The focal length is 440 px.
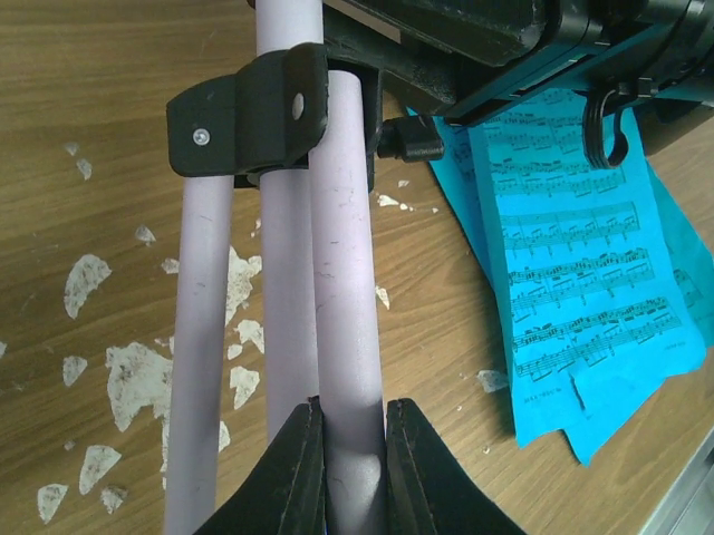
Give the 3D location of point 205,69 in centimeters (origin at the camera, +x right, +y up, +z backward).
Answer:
(-8.0, 10.9, -23.4)

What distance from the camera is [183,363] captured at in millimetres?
105

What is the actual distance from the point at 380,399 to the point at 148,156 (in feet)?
0.590

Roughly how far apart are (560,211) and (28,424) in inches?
13.20

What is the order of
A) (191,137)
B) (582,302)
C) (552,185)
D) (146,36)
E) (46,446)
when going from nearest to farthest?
(191,137)
(46,446)
(146,36)
(582,302)
(552,185)

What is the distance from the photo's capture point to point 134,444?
0.174m

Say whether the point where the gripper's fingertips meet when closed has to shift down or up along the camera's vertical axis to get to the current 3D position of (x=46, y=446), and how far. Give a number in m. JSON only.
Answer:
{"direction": "down", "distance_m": 0.031}

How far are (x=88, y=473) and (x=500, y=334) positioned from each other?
0.732 feet

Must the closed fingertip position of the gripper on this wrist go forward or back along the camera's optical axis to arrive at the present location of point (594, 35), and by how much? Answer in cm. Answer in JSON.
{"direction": "forward", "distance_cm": 2.3}

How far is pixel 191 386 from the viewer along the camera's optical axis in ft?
0.345

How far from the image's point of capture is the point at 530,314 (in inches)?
11.13

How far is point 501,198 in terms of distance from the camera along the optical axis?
0.300 m

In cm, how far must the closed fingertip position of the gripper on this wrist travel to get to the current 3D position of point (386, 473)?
3.4

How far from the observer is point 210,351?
10.7 centimetres

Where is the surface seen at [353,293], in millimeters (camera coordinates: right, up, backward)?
(0, -4, -87)

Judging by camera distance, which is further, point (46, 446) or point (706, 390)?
point (706, 390)

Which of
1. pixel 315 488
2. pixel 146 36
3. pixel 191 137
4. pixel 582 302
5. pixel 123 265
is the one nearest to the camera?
pixel 315 488

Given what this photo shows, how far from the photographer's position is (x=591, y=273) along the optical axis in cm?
31.8

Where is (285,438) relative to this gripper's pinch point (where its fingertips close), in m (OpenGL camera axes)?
(-0.012, 0.007, 0.024)

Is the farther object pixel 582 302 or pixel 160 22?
pixel 582 302

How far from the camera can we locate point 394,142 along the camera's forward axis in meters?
0.117

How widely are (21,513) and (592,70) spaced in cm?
25.2

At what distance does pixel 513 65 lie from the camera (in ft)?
0.427

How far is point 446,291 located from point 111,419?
0.183 metres

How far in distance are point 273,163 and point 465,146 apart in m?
0.223

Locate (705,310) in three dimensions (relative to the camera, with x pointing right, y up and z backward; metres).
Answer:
(0.277, -0.030, -0.342)

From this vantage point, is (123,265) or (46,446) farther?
(123,265)
